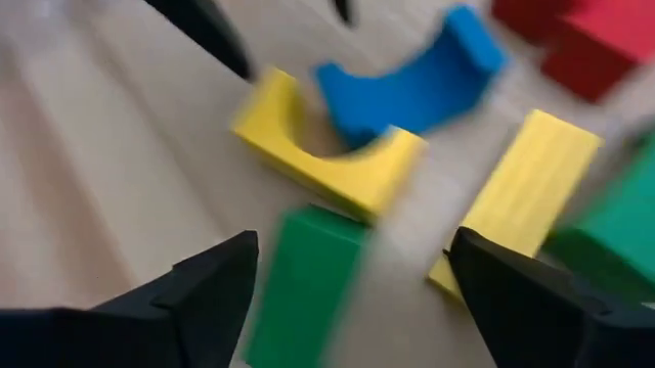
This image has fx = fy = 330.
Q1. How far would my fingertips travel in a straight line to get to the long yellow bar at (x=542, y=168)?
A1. roughly 2.5 inches

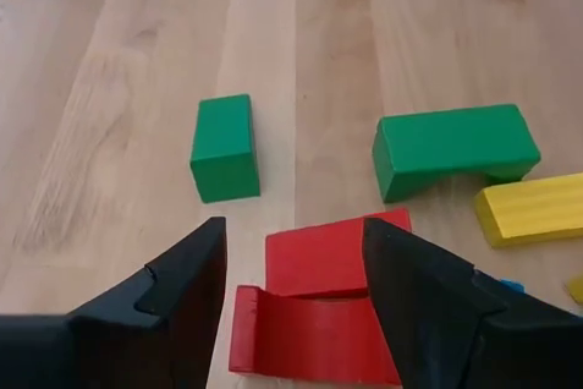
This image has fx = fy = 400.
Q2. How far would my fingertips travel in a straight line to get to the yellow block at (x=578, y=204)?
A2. roughly 5.3 inches

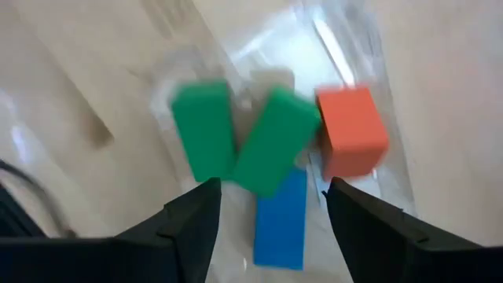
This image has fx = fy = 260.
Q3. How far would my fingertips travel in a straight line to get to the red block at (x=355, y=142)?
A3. roughly 1.9 inches

